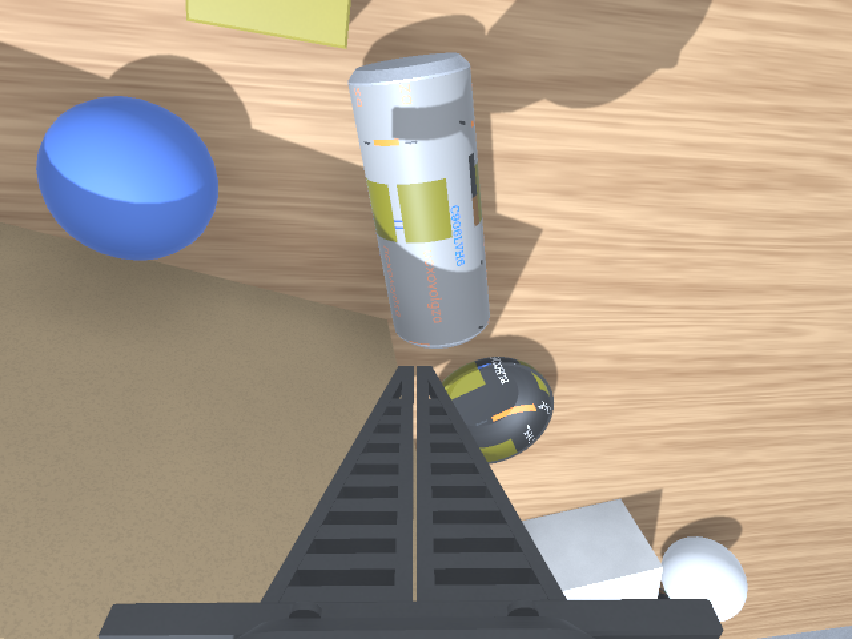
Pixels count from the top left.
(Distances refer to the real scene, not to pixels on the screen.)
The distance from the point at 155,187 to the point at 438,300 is 12.9 centimeters.
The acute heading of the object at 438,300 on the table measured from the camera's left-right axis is 82°.
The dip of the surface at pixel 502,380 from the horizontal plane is 1°.
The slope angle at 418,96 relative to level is 2°.
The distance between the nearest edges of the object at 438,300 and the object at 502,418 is 3.5 centimeters.
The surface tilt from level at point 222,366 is 90°.
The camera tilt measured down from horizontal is 59°.
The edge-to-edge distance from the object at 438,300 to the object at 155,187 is 6.4 centimeters.
